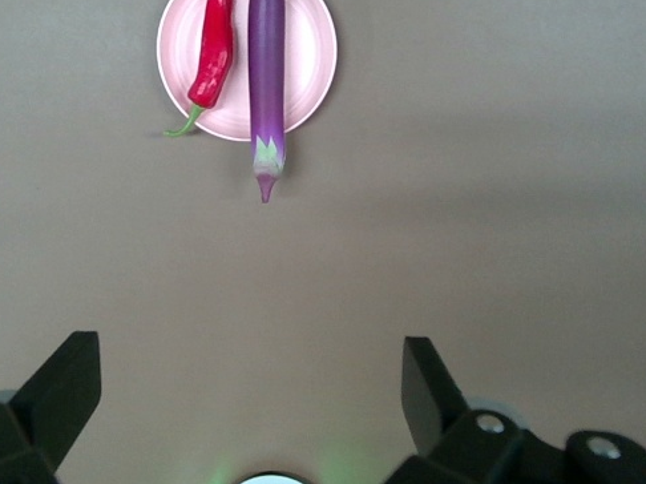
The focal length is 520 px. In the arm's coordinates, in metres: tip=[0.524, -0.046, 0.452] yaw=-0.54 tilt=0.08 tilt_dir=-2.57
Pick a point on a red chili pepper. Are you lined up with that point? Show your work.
Red chili pepper: at (217, 39)
Where the gripper would land: (289, 162)
Offset right in the picture ≈ -0.074 m
Offset up in the picture ≈ 0.140 m
Picture right, in the arm's axes = (cos(yaw), sin(yaw)) = (cos(-0.54), sin(-0.54)) = (0.858, -0.514)
Picture up, in the arm's axes = (-sin(yaw), cos(yaw)) = (0.514, 0.858)
Move = offset right × picture right + offset up × picture up = -0.074 × (0.858, -0.514) + 0.140 × (0.514, 0.858) = (0.008, 0.158) m
Target = tip + move = (0.524, -0.046) + (0.008, 0.158) = (0.532, 0.112) m
Length of the move = √(0.008² + 0.158²) = 0.158 m
Lined up (within 0.02 m)? 0.158 ≥ 0.02, so no
